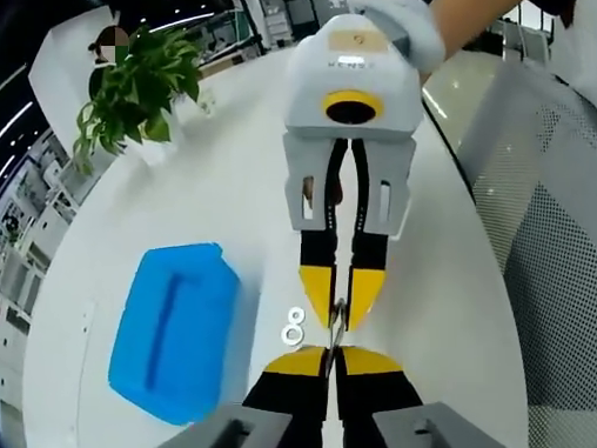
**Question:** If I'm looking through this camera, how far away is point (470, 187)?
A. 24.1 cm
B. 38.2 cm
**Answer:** A

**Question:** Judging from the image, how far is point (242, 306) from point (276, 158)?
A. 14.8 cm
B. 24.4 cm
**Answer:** B

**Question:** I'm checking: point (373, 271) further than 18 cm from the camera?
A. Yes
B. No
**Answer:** B

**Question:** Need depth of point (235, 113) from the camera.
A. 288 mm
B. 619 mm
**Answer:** B

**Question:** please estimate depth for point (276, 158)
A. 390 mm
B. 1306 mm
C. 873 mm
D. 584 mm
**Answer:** A

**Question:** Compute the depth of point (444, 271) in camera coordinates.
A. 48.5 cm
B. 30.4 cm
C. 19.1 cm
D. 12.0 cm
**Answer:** C

